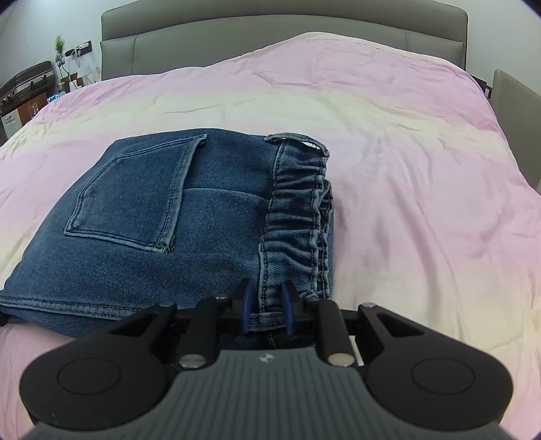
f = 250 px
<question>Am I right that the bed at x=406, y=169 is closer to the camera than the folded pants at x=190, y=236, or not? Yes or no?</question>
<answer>no</answer>
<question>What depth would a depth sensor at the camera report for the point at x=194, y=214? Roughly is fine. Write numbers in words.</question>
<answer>one hundred sixty millimetres</answer>
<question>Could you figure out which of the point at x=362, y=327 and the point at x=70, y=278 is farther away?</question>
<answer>the point at x=70, y=278</answer>
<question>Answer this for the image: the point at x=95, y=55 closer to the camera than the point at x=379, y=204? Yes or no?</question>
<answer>no</answer>
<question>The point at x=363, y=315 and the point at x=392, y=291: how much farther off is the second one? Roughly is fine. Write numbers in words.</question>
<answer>one hundred twenty-seven millimetres</answer>
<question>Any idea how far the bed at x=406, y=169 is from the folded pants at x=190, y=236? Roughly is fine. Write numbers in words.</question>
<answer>three hundred twenty millimetres</answer>
